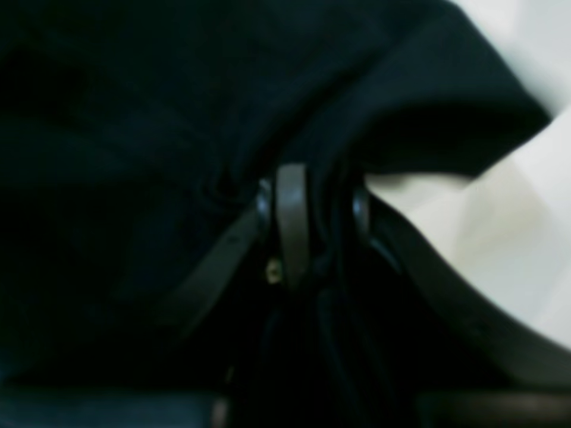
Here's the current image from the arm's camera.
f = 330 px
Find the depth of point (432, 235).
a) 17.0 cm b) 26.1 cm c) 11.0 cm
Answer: a) 17.0 cm
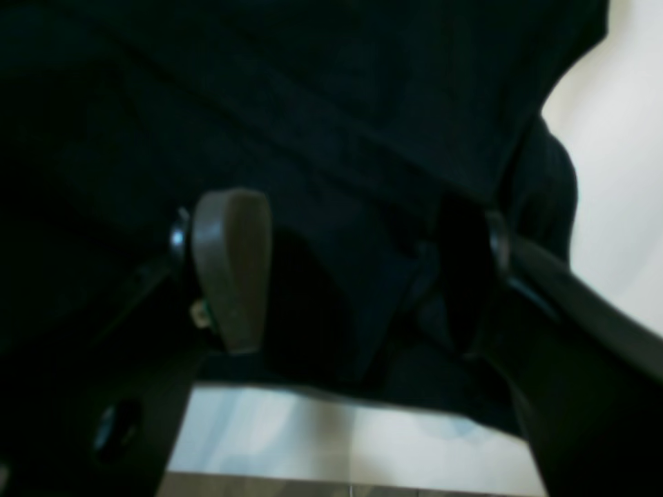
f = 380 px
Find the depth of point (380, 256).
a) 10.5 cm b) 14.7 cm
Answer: b) 14.7 cm
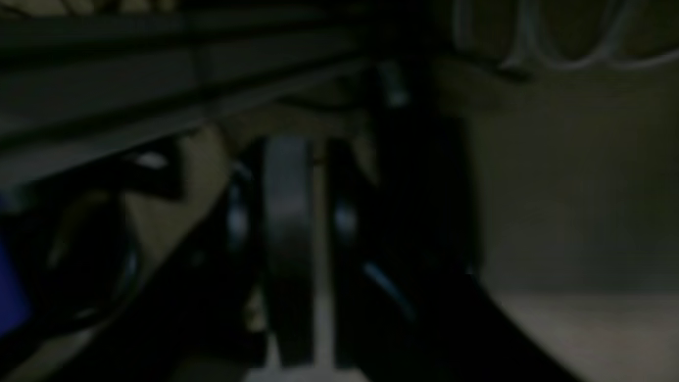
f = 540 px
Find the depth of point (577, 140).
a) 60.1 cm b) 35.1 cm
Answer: b) 35.1 cm
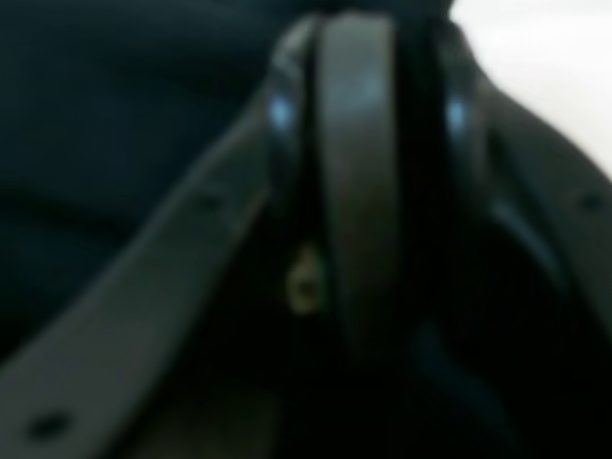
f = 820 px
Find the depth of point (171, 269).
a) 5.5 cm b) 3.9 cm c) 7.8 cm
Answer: c) 7.8 cm
